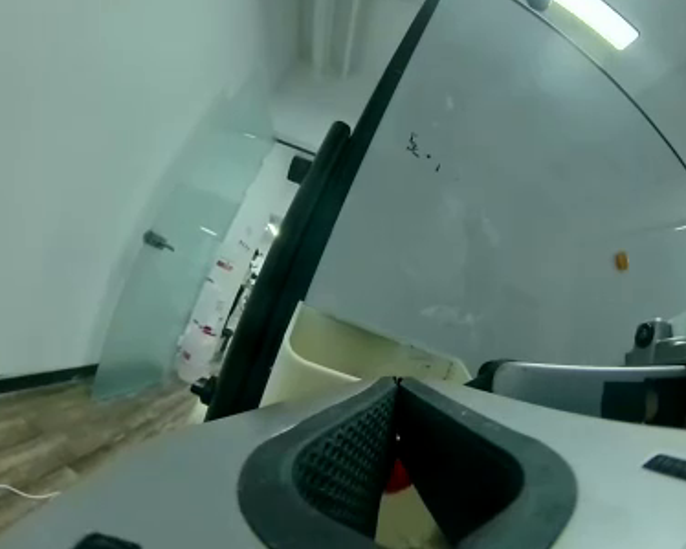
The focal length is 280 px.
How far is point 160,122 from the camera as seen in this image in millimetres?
1400

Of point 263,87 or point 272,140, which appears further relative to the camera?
point 272,140

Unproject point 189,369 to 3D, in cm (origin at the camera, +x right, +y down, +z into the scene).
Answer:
(-137.9, 85.9, 236.9)

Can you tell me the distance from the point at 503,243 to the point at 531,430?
0.858ft

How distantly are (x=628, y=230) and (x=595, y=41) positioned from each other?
2575 millimetres

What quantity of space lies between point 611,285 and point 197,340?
2801 mm

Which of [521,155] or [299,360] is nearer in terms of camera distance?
[299,360]

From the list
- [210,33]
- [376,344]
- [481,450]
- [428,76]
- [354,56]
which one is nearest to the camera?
[481,450]

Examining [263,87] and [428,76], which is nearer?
[428,76]

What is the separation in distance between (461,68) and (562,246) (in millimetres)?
287

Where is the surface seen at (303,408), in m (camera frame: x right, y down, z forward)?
(-0.014, 0.044, 0.088)

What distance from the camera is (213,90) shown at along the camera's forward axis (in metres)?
1.684

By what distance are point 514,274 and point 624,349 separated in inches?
11.45

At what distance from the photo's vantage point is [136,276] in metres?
1.653

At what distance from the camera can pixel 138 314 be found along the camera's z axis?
5.762ft

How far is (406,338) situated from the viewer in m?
0.239

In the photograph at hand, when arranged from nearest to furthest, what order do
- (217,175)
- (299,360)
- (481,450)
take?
1. (481,450)
2. (299,360)
3. (217,175)

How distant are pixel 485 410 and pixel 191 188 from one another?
2273mm

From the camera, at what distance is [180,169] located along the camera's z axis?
5.681ft

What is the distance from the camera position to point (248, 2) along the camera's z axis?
1465 millimetres

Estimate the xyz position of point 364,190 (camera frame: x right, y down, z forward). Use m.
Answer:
(0.018, -0.078, 0.248)

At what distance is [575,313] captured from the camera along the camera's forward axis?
0.288 metres

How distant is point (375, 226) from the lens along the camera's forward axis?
9.71 inches
